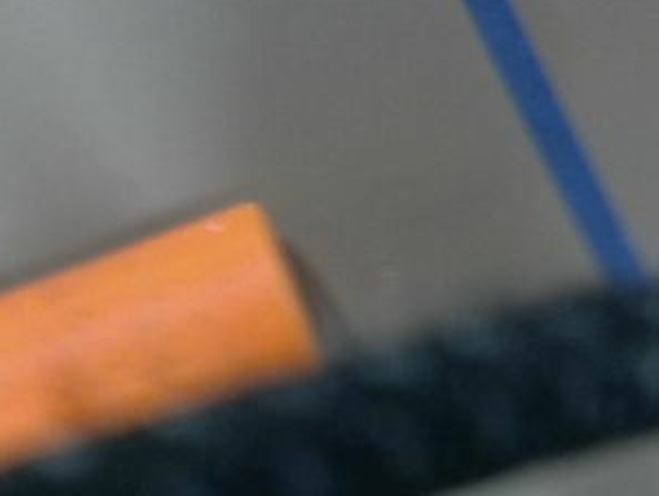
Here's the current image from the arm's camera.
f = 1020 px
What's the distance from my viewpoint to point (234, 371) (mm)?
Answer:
Approx. 214 millimetres.
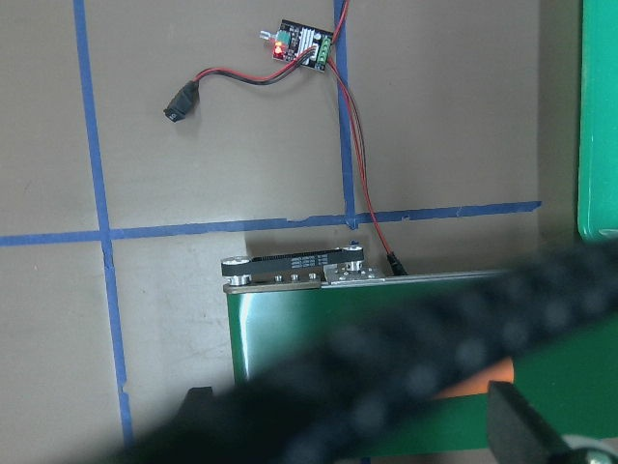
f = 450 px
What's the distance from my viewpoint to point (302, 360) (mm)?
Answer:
Approx. 163 millimetres.
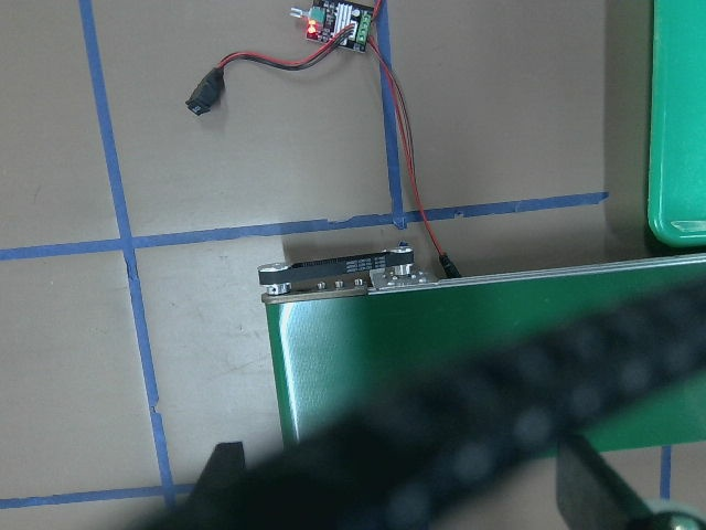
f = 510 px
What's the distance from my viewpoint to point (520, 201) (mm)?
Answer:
Approx. 448 millimetres.
